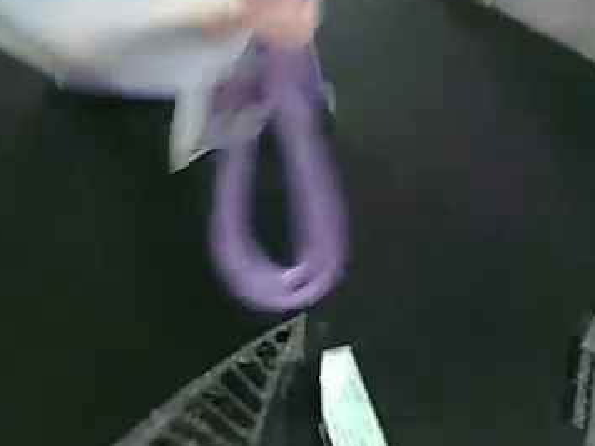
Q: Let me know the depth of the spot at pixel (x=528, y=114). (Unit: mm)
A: roughly 357 mm
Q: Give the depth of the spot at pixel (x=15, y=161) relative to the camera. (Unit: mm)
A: roughly 325 mm
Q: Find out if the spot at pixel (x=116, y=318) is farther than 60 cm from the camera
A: no
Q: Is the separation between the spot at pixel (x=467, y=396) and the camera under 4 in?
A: no
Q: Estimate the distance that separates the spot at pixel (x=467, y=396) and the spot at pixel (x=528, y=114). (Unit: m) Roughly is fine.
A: roughly 0.16 m
